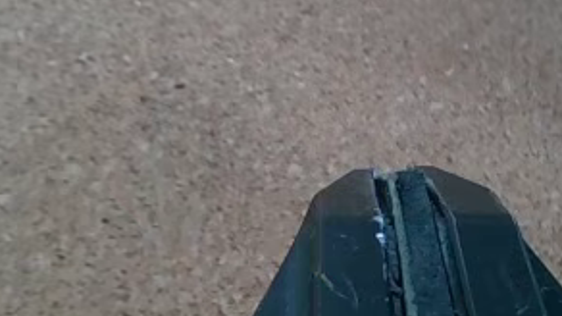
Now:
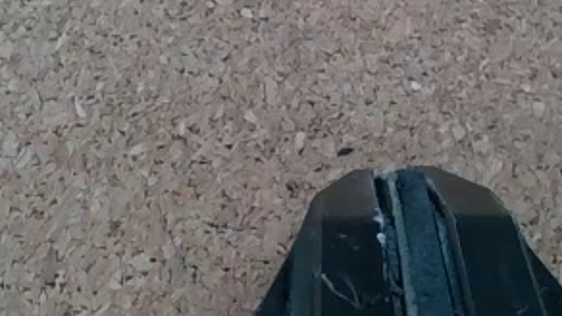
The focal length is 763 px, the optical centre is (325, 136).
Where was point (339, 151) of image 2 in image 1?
[178, 86]
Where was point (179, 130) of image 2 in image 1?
[81, 57]
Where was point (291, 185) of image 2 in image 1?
[144, 98]
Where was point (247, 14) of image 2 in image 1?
[138, 4]
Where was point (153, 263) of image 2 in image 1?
[50, 123]
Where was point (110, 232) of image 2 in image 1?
[27, 103]
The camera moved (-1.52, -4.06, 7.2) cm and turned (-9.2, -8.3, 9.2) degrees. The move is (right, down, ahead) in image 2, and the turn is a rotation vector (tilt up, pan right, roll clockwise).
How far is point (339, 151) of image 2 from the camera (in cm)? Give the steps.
In image 1: (178, 86)
Lens distortion: small
With the camera's turn undone = (178, 86) rotated by (9.2, 8.3, -9.2) degrees = (272, -21)
Parallax in y = -21 − 151 = -172 px
Pixels from centre = -21 − 136 = -157 px
Depth = (focal length × move down − pixels from centre × move ahead) ÷ parallax = (763 × (-4.06) − (-157) × 7.2) ÷ (-172) = (-3097.78 − (-1130.4)) ÷ (-172) = -1967.38 ÷ (-172) = 11.4 cm
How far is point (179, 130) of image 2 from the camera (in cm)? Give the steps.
In image 1: (81, 57)
Lens distortion: small
With the camera's turn undone = (81, 57) rotated by (9.2, 8.3, -9.2) degrees = (174, -33)
Parallax in y = -33 − 130 = -163 px
Pixels from centre = -33 − 136 = -169 px
Depth = (focal length × move down − pixels from centre × move ahead) ÷ parallax = (763 × (-4.06) − (-169) × 7.2) ÷ (-163) = (-3097.78 − (-1216.8)) ÷ (-163) = -1880.98 ÷ (-163) = 11.5 cm
